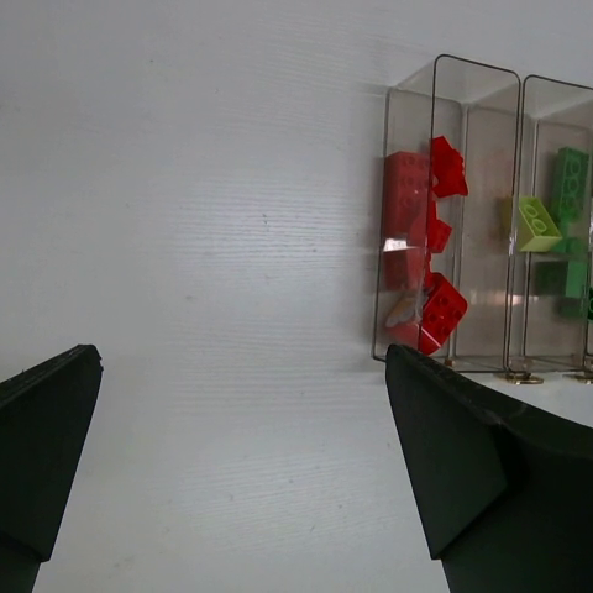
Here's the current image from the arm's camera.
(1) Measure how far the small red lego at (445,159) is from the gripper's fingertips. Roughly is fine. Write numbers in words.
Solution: thirty-one centimetres
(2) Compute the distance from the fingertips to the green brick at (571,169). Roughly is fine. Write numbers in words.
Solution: forty-four centimetres
